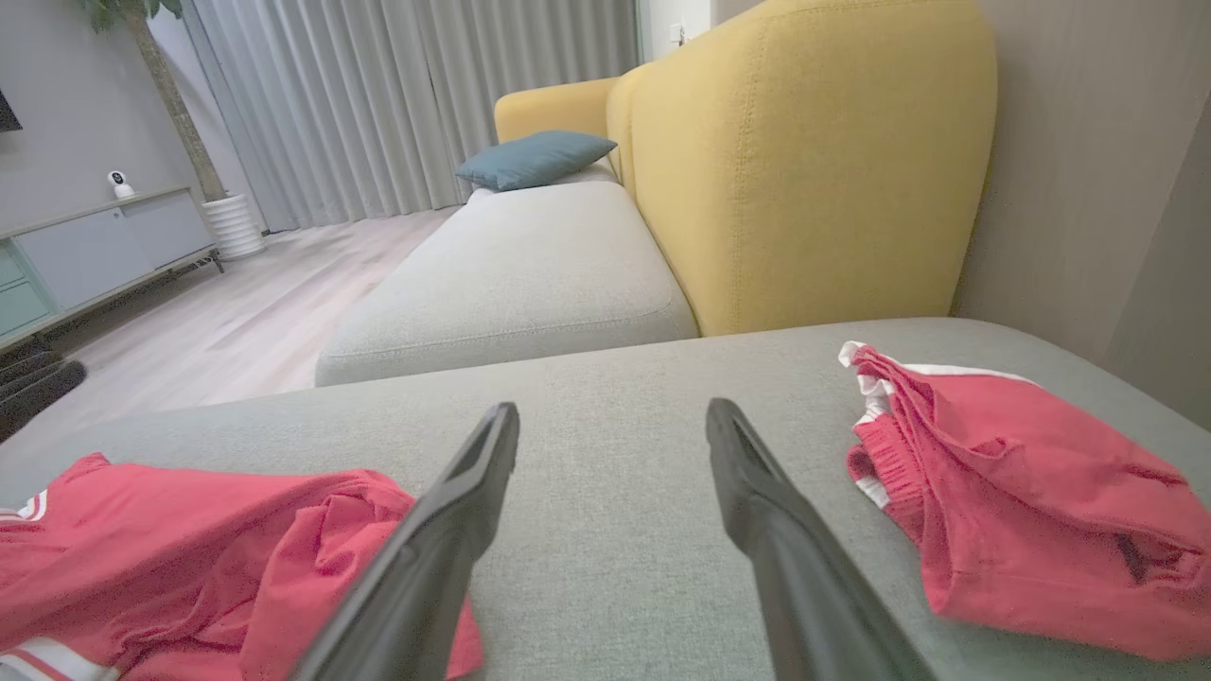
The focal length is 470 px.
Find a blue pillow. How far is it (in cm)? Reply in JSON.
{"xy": [527, 162], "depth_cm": 159.3}
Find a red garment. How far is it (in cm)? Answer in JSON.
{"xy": [1057, 523], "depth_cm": 18.8}
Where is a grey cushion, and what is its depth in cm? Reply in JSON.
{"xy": [611, 583], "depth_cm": 23.6}
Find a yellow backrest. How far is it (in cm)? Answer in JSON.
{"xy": [805, 130], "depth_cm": 47.2}
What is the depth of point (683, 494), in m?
0.279
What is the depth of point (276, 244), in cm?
320.3
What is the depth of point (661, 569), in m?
0.239
